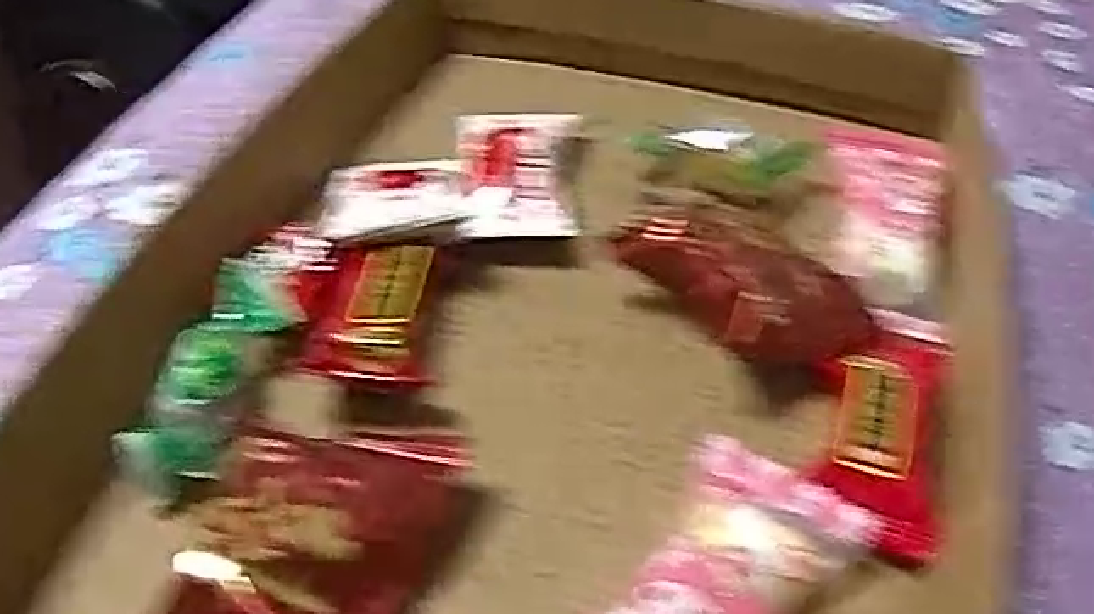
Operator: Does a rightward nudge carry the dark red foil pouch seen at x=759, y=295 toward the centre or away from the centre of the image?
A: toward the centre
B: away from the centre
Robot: B: away from the centre
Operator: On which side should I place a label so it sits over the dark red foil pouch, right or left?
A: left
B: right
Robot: B: right
